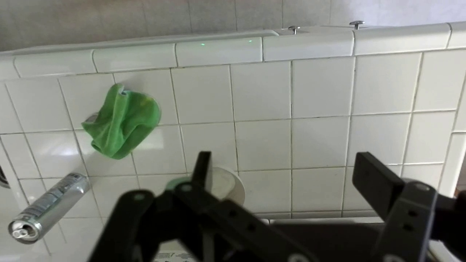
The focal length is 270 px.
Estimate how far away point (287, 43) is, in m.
0.470
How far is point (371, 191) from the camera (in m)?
0.141
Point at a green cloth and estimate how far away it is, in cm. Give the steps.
Position in the image: (125, 123)
Opposite edges: (97, 150), (144, 94)
Size in the image = √((144 - 97)² + (150 - 94)²) = 73 px
Actual size ≈ 14.5 cm
Depth = focal length · actual size / size in the image = 270 · 14.5 / 73 = 53.6 cm
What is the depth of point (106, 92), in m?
0.525
